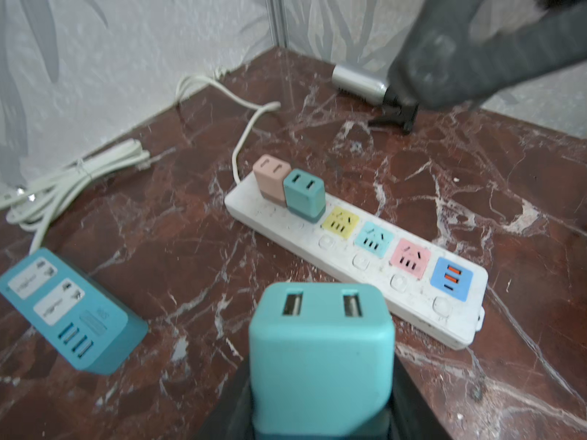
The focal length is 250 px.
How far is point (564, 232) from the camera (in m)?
0.305
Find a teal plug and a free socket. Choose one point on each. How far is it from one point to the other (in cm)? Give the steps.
Teal plug: at (320, 343), depth: about 6.5 cm
Free socket: at (340, 226), depth: about 28.4 cm
Difference across the image: about 2.9 cm
Depth difference = 28.4 - 6.5 = 21.9 cm
Straight-line distance = sqrt(difference across the image^2 + depth difference^2) = sqrt(2.9^2 + 21.9^2) = 22.1 cm
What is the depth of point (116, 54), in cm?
42.4
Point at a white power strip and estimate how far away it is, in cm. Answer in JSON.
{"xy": [358, 263], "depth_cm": 25.5}
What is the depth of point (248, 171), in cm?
38.1
